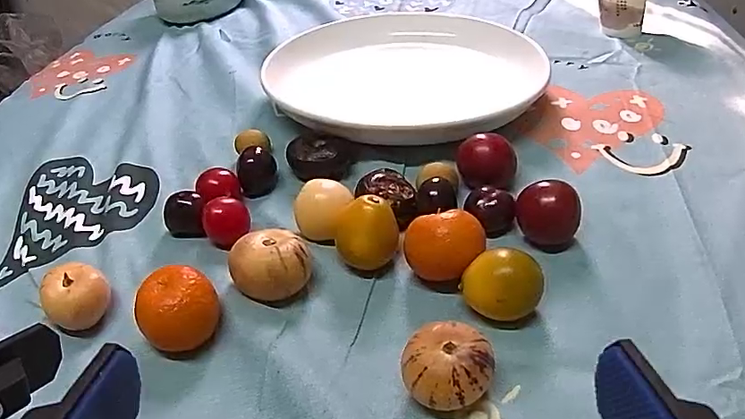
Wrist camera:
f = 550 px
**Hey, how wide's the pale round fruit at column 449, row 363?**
Looks like 4.1 centimeters.

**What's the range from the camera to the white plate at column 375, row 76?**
I'd estimate 51.9 centimeters.

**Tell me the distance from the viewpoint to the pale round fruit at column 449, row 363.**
Its depth is about 22.5 centimeters.

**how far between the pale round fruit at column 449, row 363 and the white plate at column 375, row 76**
It's about 34.7 centimeters.

